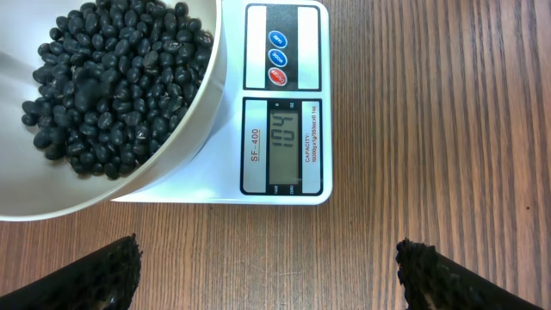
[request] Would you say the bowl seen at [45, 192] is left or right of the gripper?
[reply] left
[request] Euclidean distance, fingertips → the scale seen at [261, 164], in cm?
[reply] 10.0 centimeters
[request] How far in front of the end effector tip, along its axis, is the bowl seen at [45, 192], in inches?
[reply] 2.2 inches
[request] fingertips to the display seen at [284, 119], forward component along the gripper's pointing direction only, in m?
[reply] 0.116 meters
